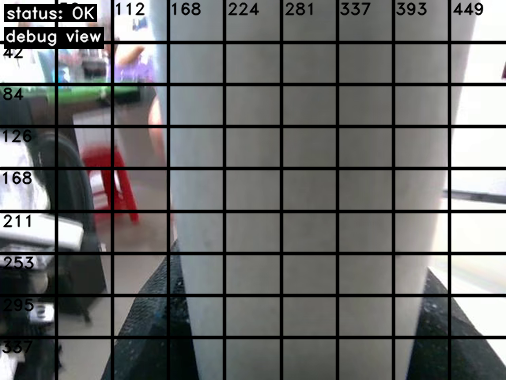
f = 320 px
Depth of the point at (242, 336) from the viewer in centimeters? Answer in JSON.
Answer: {"value_cm": 5.3}
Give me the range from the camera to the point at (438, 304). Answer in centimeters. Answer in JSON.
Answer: {"value_cm": 6.3}
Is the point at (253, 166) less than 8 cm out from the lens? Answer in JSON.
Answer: {"value": true}
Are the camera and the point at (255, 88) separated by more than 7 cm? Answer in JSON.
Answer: {"value": false}
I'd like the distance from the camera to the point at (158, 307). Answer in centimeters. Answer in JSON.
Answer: {"value_cm": 6.1}
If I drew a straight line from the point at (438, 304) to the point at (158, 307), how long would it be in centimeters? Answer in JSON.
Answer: {"value_cm": 5.5}
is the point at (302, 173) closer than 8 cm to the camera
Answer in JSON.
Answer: {"value": true}
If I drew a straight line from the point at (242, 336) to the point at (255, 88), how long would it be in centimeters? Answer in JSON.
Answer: {"value_cm": 3.9}
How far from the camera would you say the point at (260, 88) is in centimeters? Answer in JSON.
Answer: {"value_cm": 4.2}
